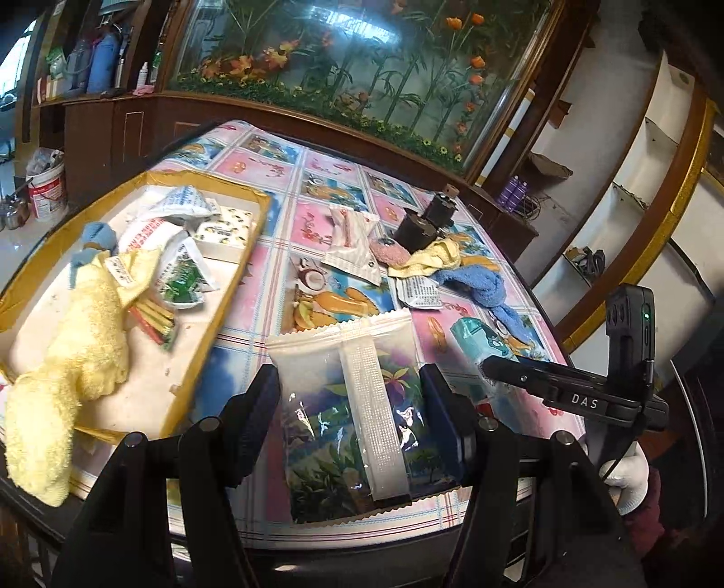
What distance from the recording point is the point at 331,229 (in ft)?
1.29

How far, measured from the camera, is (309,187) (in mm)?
472

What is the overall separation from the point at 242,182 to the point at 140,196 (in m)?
0.17

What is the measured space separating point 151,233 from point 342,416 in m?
0.25

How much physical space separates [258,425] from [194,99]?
59.37 inches

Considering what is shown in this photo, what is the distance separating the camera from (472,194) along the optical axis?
145.9 cm

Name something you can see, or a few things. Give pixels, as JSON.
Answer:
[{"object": "yellow cardboard tray", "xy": [245, 267]}, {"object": "clear floral-printed plastic packet", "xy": [349, 407]}]

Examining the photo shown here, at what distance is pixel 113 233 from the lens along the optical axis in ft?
0.62

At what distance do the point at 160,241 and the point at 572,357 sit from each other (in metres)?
1.67

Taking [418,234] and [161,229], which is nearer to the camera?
[161,229]

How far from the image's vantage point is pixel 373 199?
1.785 feet

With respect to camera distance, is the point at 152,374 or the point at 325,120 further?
the point at 325,120

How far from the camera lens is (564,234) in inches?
52.62

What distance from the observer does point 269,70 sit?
97.9 cm

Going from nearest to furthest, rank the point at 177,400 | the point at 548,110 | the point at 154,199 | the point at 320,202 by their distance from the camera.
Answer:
the point at 177,400, the point at 154,199, the point at 320,202, the point at 548,110

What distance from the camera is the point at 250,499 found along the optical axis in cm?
13.1

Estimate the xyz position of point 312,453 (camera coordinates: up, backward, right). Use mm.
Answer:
(-63, -99, -14)

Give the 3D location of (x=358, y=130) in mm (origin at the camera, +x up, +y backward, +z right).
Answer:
(854, -1250, 53)
